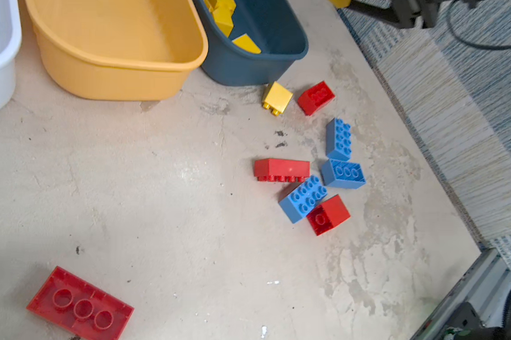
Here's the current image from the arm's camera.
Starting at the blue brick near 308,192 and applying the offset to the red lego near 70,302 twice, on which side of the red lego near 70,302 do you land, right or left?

Left.

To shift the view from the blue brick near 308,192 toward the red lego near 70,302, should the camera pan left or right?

Left.

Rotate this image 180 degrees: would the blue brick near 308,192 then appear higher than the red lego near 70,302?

No.

